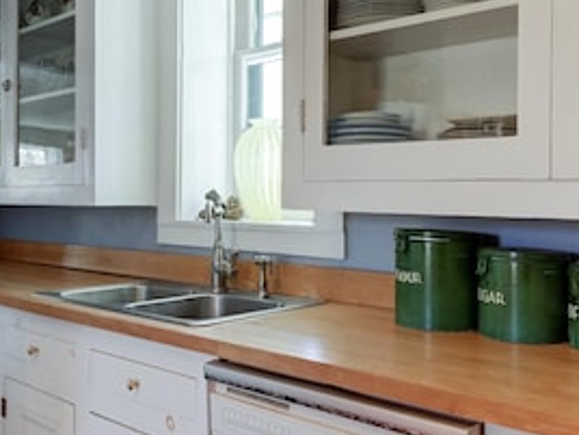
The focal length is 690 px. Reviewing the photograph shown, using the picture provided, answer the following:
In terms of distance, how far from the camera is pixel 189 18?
2.35m

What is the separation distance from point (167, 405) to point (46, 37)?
5.31ft

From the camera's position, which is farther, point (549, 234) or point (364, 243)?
point (364, 243)

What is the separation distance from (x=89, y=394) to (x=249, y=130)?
101 cm

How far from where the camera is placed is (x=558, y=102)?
1338 mm

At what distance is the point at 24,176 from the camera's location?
2.56m

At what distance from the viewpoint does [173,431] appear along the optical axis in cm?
155

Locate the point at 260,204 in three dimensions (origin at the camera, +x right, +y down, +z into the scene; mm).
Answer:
(-104, -41, 2244)

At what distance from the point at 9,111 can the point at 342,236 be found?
152cm

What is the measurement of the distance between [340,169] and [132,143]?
0.98m

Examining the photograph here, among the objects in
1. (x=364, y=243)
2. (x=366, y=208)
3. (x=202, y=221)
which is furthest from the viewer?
(x=202, y=221)

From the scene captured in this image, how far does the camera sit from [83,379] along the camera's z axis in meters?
1.78

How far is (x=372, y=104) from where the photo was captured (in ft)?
5.63

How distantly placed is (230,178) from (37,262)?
3.69ft

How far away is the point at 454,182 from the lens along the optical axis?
58.1 inches

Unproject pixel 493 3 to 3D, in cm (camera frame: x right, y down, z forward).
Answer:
(40, -43, 147)

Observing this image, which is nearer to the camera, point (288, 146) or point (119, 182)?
point (288, 146)

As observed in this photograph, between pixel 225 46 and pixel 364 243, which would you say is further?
pixel 225 46

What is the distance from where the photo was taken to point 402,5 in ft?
5.42

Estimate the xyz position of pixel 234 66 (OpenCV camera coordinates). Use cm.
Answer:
(-20, -53, 242)

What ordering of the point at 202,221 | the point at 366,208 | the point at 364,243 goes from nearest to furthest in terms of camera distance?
the point at 366,208 → the point at 364,243 → the point at 202,221

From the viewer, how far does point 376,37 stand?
5.48 feet

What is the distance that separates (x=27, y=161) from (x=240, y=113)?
87 centimetres
